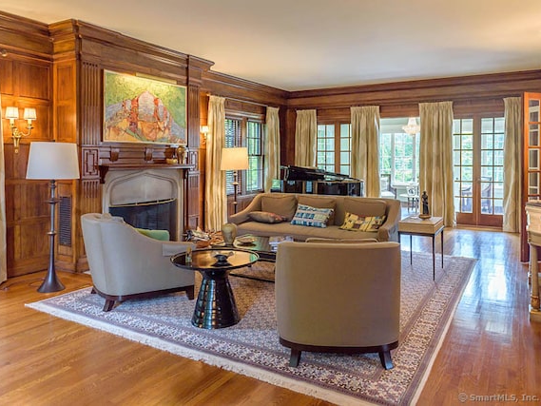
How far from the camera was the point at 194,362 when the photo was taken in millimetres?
3060

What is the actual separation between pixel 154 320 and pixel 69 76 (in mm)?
3265

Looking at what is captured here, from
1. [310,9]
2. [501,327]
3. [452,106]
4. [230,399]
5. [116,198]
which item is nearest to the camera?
[230,399]

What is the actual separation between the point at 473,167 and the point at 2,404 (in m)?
8.77

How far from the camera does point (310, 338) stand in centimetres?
289

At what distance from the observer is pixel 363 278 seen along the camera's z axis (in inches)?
108

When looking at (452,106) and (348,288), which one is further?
(452,106)

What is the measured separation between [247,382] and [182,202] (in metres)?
4.49

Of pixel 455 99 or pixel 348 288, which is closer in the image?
pixel 348 288

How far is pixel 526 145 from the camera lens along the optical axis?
229 inches

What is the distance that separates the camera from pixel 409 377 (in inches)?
111

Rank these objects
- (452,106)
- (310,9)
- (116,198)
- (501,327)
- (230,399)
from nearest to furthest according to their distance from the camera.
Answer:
(230,399), (501,327), (310,9), (116,198), (452,106)

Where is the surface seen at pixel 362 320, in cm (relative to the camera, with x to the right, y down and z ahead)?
(57, 73, 282)

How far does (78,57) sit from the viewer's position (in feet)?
17.4

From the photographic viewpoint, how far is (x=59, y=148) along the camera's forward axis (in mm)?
4540

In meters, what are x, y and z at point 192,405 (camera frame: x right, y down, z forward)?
(-0.43, 1.13, 2.52)

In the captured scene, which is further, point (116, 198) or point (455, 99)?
point (455, 99)

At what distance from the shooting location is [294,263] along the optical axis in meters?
2.80

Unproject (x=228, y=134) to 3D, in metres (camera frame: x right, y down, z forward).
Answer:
(-0.82, -1.34, 8.86)

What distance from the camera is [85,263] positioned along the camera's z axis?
555 cm

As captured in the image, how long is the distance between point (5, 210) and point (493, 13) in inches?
228

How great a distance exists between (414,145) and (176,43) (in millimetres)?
7824

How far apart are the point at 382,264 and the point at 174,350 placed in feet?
5.25
